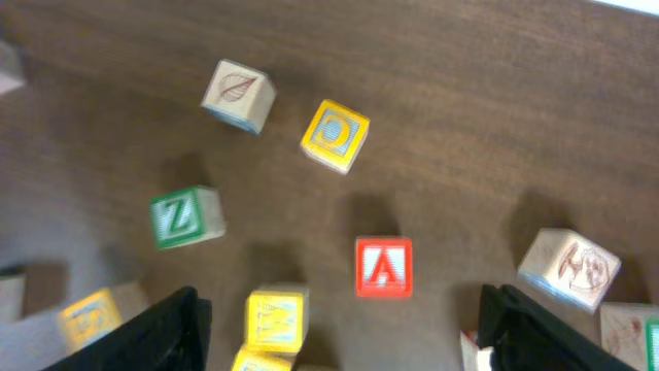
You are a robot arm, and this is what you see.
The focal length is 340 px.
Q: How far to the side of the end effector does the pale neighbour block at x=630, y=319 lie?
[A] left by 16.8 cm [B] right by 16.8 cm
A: B
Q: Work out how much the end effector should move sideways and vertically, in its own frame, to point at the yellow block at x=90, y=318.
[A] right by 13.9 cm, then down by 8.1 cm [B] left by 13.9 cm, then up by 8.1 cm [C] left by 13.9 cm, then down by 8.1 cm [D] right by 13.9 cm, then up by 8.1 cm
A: C
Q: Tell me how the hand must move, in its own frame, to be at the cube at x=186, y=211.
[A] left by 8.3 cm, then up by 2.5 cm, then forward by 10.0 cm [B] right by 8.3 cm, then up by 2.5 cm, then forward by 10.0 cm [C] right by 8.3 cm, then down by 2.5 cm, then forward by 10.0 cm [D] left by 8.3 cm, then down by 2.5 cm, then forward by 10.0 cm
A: D
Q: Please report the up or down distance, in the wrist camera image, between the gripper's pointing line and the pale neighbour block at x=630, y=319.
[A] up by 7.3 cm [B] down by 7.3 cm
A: B
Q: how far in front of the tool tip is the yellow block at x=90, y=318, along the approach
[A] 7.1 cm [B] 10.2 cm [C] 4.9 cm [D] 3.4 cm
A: A
